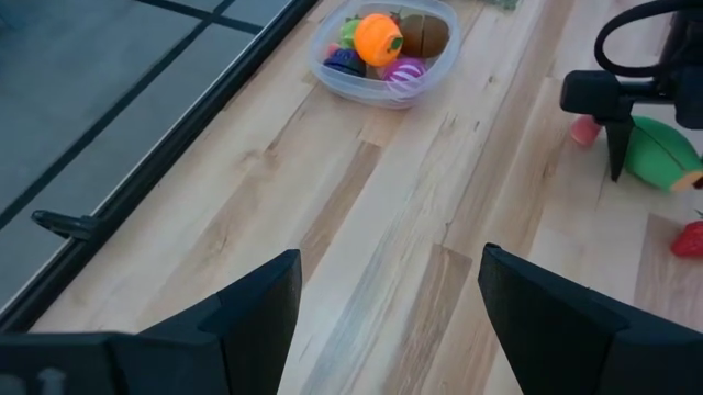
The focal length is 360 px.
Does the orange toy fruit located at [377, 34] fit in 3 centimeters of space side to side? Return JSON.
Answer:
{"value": false}
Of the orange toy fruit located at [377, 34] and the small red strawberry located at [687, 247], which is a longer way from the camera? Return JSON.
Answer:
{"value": "orange toy fruit"}
